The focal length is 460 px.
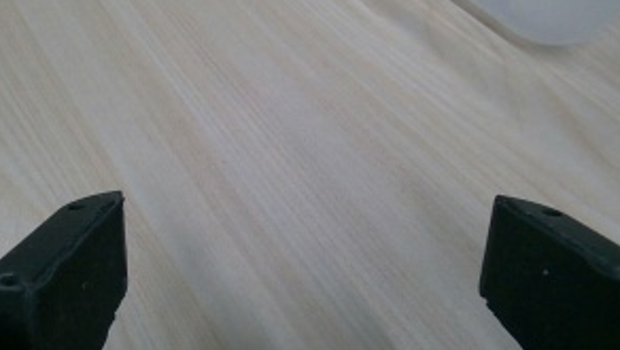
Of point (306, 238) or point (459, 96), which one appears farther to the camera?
point (459, 96)

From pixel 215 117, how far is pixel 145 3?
0.225ft

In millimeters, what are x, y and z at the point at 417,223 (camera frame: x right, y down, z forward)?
(34, 16, 152)

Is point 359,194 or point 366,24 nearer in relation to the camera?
point 359,194

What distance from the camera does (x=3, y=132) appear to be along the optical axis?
0.495 ft

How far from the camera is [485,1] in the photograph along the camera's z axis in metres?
0.19

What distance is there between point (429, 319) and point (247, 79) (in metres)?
0.10

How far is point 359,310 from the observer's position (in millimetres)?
135

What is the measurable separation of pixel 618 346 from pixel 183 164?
0.12 metres

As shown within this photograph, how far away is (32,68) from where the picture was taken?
0.17m

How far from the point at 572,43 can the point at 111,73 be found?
176 mm

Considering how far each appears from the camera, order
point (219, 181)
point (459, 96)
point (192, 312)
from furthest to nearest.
point (459, 96) > point (219, 181) > point (192, 312)

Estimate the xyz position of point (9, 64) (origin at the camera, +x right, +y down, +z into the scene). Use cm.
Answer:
(-11.6, -4.3, 16.6)

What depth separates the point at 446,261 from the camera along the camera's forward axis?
14.6cm

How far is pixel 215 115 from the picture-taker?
6.46 inches

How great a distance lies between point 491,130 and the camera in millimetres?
174

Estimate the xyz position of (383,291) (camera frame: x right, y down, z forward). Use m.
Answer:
(0.021, 0.035, 0.139)

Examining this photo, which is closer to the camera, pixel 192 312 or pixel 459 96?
pixel 192 312

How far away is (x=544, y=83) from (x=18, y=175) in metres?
0.20

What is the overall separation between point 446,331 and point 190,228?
0.08m

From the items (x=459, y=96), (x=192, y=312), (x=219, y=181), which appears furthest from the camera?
(x=459, y=96)

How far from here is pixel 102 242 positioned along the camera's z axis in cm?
7.9

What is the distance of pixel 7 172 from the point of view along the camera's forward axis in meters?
0.14
